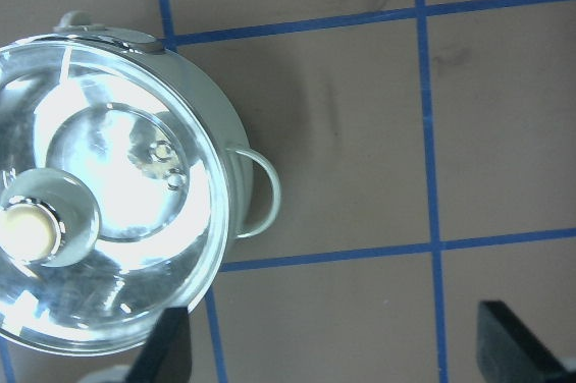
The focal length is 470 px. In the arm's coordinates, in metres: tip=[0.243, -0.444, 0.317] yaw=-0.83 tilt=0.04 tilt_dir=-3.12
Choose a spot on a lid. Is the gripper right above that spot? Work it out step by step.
Lid: at (58, 242)
Spot straight below the gripper: (316, 157)
Offset right in the image ≈ -0.163 m
Offset up in the image ≈ -0.020 m
Image right, in the arm's axes = (cos(yaw), sin(yaw)) = (cos(-0.83), sin(-0.83)) = (0.675, -0.738)
Image up, in the arm's axes = (-sin(yaw), cos(yaw)) = (0.738, 0.675)
Move = offset right × image right + offset up × image up = -0.163 × (0.675, -0.738) + (-0.020) × (0.738, 0.675) = (-0.125, 0.107) m
New position = tip + move = (0.243, -0.444) + (-0.125, 0.107) = (0.118, -0.337) m
Length of the move = √((-0.125)² + 0.107²) = 0.165 m
Lined up (within 0.02 m)? 0.165 ≥ 0.02, so no
